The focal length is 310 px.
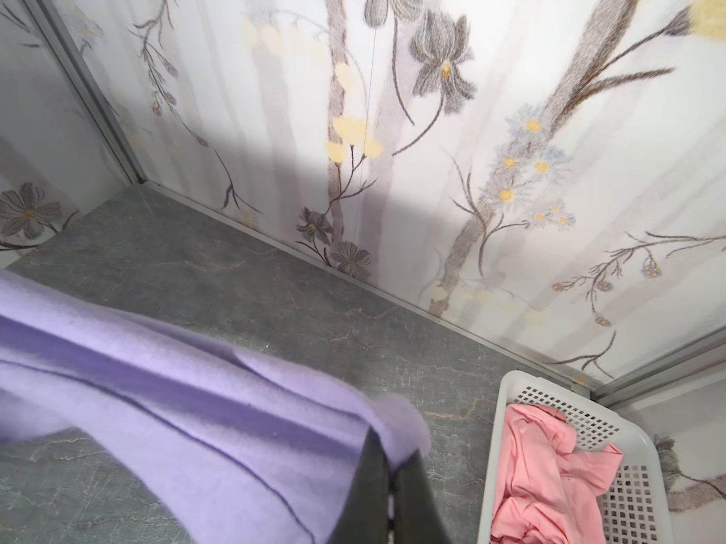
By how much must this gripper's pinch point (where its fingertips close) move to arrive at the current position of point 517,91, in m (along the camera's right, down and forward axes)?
(0.175, -0.248, 0.250)

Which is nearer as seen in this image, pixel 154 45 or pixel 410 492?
pixel 410 492

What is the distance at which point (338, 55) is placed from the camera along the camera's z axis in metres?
0.404

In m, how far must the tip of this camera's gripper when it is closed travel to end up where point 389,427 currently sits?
0.009

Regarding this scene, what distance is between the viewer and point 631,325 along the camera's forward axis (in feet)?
1.589

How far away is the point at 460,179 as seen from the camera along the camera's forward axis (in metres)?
0.452

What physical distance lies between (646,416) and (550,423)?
0.593ft

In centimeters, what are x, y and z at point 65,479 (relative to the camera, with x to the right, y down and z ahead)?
(-42.6, 27.8, 48.6)

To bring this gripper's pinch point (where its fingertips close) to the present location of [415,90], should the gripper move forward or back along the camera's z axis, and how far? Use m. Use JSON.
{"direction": "forward", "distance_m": 0.298}

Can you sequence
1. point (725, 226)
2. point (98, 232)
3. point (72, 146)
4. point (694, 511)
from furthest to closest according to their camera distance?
point (98, 232)
point (72, 146)
point (694, 511)
point (725, 226)

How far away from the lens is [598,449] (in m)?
0.519

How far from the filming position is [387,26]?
1.179 feet

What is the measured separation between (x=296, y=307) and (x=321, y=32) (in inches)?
18.19

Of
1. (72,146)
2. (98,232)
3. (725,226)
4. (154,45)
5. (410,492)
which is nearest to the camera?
(410,492)

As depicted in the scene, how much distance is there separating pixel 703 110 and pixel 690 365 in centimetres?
37.4

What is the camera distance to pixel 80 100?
0.643 metres

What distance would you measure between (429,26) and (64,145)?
0.747 meters

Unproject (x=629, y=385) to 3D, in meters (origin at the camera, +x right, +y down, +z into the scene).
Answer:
(0.505, 0.200, 0.545)

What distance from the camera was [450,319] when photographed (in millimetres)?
667

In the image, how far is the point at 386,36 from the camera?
36.8cm

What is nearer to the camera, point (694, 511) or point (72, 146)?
point (694, 511)

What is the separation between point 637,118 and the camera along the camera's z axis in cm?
30.9

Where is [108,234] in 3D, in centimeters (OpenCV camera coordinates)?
(-57.3, -8.2, 74.3)

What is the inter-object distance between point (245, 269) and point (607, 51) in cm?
69.8

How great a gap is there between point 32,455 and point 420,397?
60.3 centimetres

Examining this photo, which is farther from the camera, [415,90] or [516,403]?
[516,403]

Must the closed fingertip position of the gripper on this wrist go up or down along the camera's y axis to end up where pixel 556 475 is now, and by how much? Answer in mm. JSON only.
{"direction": "down", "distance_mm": 235}
